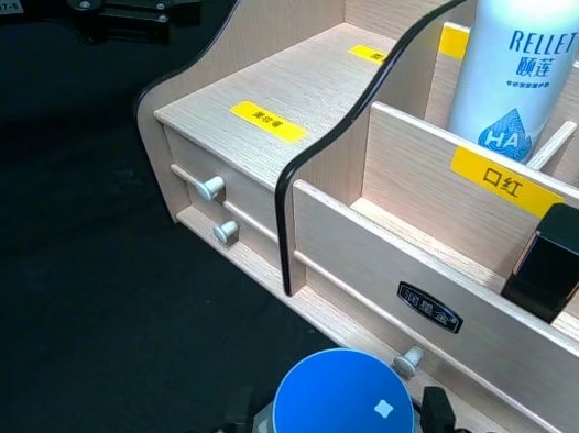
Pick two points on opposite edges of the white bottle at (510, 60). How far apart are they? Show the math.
Real size ≈ 4.3 cm
Edge pixels: (468, 42), (564, 83)
Size in pixels = √((564 − 468)² + (83 − 42)²) = 104 px
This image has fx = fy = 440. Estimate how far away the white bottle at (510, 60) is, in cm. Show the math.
Depth = focal length × real size ÷ size in pixels = 440 × 4.3 ÷ 104 = 18.2 cm
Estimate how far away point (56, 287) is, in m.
0.271
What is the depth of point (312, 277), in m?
0.248
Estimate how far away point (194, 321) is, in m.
0.253
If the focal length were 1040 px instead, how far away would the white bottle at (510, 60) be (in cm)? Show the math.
Depth = focal length × real size ÷ size in pixels = 1040 × 4.3 ÷ 104 = 43.0 cm
